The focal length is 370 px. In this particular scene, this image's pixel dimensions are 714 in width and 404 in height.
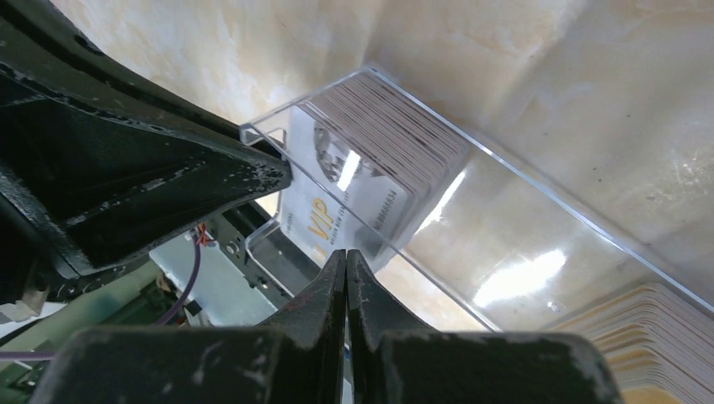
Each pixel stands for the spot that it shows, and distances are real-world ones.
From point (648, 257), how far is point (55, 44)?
200 millimetres

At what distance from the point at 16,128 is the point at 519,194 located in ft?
0.542

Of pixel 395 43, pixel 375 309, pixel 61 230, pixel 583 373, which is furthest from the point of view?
pixel 395 43

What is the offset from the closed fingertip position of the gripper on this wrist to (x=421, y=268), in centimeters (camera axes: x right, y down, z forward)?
(4.0, 1.6, 5.6)

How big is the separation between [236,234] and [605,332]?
1.012ft

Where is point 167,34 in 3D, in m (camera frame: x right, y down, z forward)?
(-0.129, -0.116, 0.244)

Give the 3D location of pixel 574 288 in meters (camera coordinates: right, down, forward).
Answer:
(0.088, 0.034, 0.146)

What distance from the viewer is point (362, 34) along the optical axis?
0.145 m

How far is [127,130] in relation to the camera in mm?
117

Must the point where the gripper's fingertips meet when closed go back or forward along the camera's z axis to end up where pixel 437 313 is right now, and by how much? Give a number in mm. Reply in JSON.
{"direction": "forward", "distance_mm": 74}

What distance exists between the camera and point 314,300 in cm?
9.0

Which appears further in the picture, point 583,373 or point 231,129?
point 231,129

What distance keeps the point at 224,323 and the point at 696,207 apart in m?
0.717

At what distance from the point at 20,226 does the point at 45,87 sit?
4.6cm

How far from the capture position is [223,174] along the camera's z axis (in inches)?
5.56

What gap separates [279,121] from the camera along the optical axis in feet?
0.456

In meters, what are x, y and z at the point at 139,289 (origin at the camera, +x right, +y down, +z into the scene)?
(-3.163, 1.241, 5.238)

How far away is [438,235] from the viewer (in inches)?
7.15

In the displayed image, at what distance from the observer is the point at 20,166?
0.103m

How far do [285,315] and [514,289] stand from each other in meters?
0.124

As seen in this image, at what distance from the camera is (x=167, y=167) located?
130 mm

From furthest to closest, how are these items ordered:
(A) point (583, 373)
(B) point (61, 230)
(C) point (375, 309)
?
(B) point (61, 230), (C) point (375, 309), (A) point (583, 373)

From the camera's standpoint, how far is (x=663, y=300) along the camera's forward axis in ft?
0.381

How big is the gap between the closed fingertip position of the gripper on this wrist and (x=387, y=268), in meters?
0.087

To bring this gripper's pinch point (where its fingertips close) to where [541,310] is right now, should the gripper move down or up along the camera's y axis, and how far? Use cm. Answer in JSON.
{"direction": "down", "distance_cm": 2.8}

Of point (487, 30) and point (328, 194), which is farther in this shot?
point (328, 194)

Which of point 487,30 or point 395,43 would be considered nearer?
point 487,30
